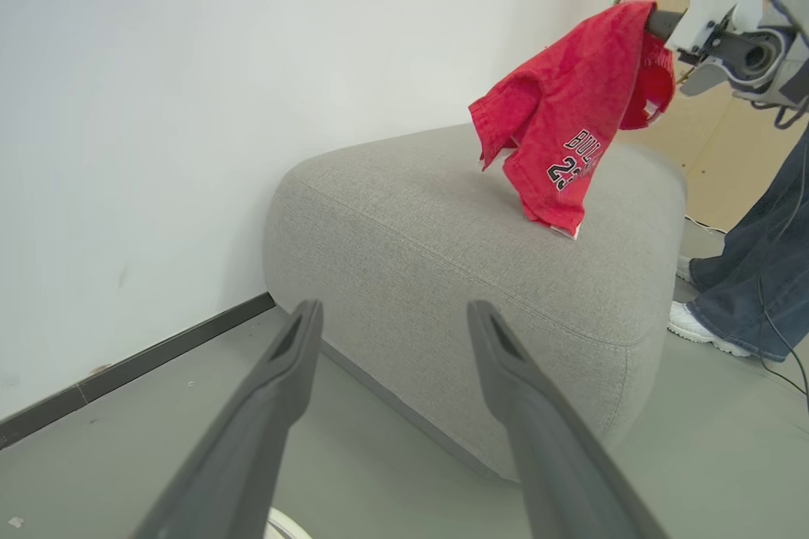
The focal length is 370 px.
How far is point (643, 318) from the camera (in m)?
0.38
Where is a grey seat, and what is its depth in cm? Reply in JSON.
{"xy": [448, 246], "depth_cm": 41.5}
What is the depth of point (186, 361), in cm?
62.4
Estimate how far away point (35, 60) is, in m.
0.32
